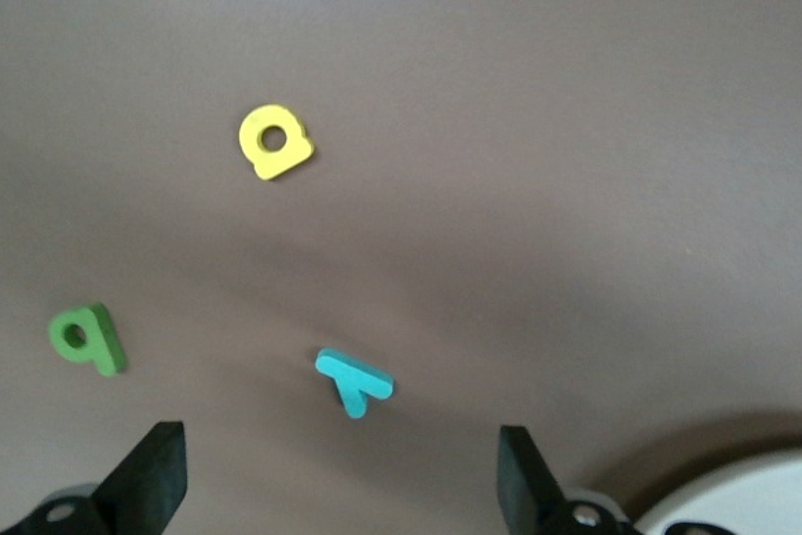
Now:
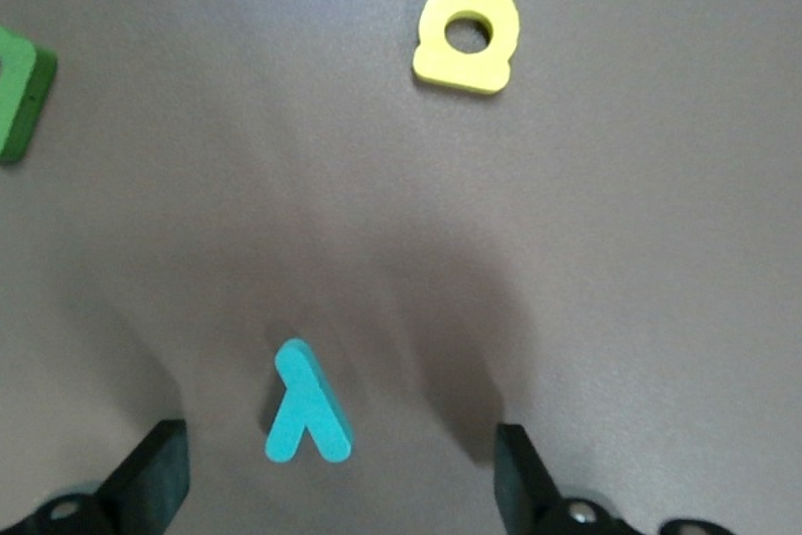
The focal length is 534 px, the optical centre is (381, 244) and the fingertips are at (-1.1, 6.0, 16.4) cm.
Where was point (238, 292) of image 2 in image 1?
[275, 346]
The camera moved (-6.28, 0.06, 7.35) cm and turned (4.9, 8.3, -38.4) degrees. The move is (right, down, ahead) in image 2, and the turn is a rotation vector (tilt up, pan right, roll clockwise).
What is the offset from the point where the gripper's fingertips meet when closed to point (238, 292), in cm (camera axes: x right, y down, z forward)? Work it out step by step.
Match in image 1: (275, 346)
Lens distortion: small
With the camera's turn undone = (275, 346) rotated by (-4.9, -8.3, 38.4) degrees = (136, 277)
Parallax in x = 136 - 238 = -102 px
Pixels from centre = 136 - 381 = -245 px
Depth = (focal length · move right - pixels from centre · move ahead) / parallax = (534 · (-6.28) - (-245) · 7.35) / (-102) = (-3353.52 - (-1800.75)) / (-102) = -1552.77 / (-102) = 15.2 cm
Right of the camera = (x - centre x) · depth / focal length = (238 - 381) · 15.2 / 534 = -4.1 cm
Down from the camera = (y - centre y) · depth / focal length = (292 - 244) · 15.2 / 534 = 1.4 cm
Offset = (right, down, depth) - fingertips = (-4.1, 1.4, 15.2) - (-1.1, 6.0, 16.4) = (-3.0, -4.6, -1.2) cm
Between the fingers? no
